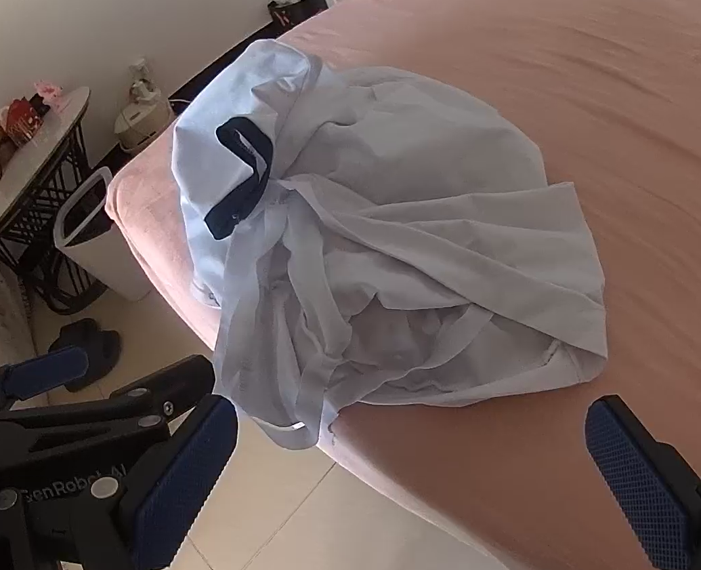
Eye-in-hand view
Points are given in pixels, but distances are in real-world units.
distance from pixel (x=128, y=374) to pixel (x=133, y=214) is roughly 695 millimeters
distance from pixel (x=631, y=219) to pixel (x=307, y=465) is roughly 699 millimeters
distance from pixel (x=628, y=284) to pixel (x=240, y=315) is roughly 291 millimeters
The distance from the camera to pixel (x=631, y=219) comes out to 307 millimeters.
